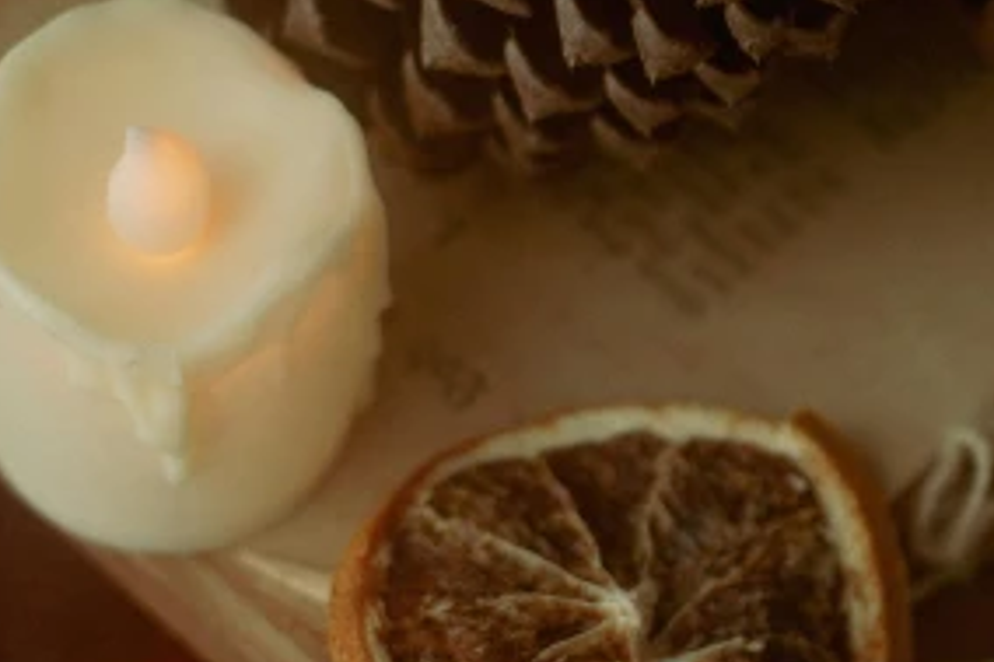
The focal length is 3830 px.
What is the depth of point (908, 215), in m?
0.471
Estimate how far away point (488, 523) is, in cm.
42.9
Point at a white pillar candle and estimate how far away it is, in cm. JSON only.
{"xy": [166, 274], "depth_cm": 41.5}
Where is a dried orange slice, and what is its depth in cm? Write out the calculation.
Location: (631, 565)
Edges: (337, 579), (897, 558)
Size in the image = √((897 − 337)² + (579 − 558)²) = 560 px
Actual size ≈ 6.3 cm
Depth = focal length × actual size ÷ size in the image = 3830 × 6.3 ÷ 560 = 43.1 cm
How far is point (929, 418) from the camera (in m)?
0.452
